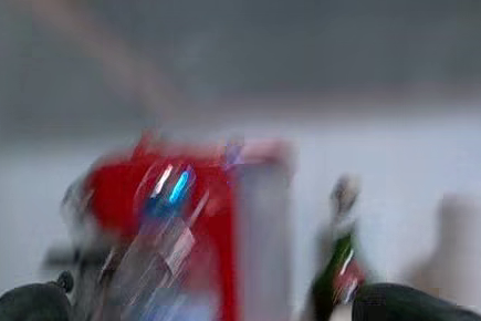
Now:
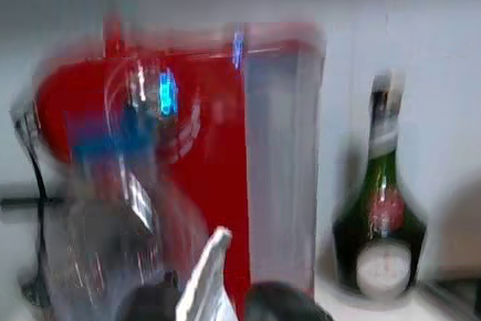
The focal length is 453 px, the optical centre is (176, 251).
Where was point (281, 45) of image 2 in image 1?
[261, 158]
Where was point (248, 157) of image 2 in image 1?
[237, 232]
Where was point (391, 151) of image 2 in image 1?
[349, 234]
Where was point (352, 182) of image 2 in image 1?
[323, 259]
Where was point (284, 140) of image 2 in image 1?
[264, 221]
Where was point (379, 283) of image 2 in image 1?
out of view
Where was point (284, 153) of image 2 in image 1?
[264, 230]
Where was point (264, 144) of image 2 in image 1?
[249, 223]
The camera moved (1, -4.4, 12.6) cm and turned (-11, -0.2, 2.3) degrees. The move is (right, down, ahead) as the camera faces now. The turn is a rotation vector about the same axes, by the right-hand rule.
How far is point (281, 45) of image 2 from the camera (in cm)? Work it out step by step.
In image 1: (261, 158)
Lens distortion: small
With the camera's turn undone = (261, 158) rotated by (11, 0.2, -2.3) degrees = (262, 59)
Parallax in x = 262 - 281 = -19 px
Pixels from centre = 262 - 176 = 86 px
Depth = (focal length · move right - pixels from centre · move ahead) / parallax = (453 · 1 - 86 · 12.6) / (-19) = (453 - 1083.6) / (-19) = -630.6 / (-19) = 33.2 cm
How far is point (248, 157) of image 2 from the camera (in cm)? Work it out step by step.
In image 1: (237, 232)
Lens distortion: small
With the camera's turn undone = (237, 232) rotated by (11, 0.2, -2.3) degrees = (238, 140)
Parallax in y = 140 - 157 = -17 px
Pixels from centre = 140 - 251 = -111 px
Depth = (focal length · move down - pixels from centre · move ahead) / parallax = (453 · (-4.4) - (-111) · 12.6) / (-17) = (-1993.2 - (-1398.6)) / (-17) = -594.6 / (-17) = 35.0 cm
